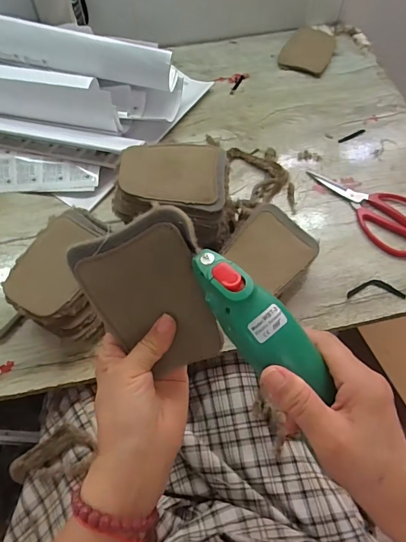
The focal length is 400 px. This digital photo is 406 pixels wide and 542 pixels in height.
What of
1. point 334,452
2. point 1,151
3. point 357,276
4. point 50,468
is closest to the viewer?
point 334,452

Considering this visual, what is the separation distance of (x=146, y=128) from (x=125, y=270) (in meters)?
0.44

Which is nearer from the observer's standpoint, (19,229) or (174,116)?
(19,229)

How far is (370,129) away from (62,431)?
650 mm

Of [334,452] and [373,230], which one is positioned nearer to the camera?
[334,452]

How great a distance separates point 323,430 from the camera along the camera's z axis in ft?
0.80

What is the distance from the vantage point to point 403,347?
2.987ft

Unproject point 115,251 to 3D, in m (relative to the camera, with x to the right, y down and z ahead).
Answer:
(-0.063, -0.014, 0.291)

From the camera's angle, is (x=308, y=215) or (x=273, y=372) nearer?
(x=273, y=372)

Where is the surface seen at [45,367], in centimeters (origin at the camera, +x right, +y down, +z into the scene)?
(-18.5, 11.4, 47.0)

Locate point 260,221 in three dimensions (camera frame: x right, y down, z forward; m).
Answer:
(0.073, -0.063, 0.506)

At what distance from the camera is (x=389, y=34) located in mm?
1070

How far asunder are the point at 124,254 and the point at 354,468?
0.20 metres

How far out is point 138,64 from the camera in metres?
0.60

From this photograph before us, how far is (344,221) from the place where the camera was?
1.883 ft

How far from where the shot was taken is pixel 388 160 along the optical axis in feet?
2.10

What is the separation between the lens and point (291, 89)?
0.72 m

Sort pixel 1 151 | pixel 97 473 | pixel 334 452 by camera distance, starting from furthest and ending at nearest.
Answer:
pixel 1 151, pixel 97 473, pixel 334 452

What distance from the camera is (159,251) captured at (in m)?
0.29

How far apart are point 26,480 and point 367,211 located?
0.56m

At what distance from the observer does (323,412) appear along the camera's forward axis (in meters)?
0.25

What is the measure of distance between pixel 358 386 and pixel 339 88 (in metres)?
0.64

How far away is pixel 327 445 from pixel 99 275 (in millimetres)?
192
